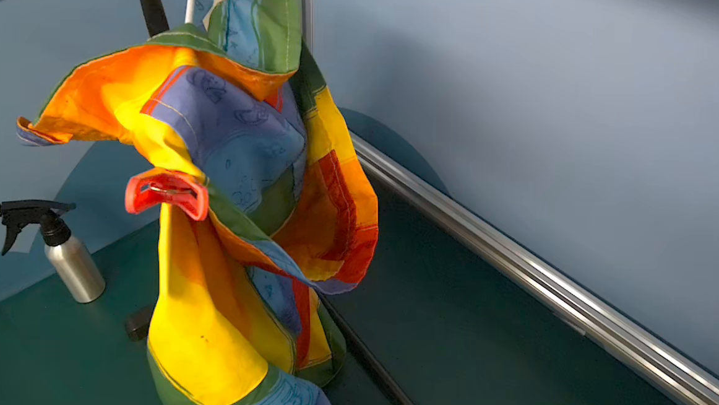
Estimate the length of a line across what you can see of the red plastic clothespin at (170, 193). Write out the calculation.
Real span ≈ 3.5 cm
Edges: (127, 189), (207, 197)
Apparent span = sqrt((207 - 127)^2 + (197 - 189)^2) = 80 px
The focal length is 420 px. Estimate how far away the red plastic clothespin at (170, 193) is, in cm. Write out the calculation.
Depth = focal length * real span / apparent span = 420 * 3.5 / 80 = 18.4 cm
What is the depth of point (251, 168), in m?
0.284
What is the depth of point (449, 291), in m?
0.654
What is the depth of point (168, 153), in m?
0.198
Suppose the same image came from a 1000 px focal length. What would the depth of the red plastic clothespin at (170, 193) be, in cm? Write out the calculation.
Depth = focal length * real span / apparent span = 1000 * 3.5 / 80 = 43.8 cm
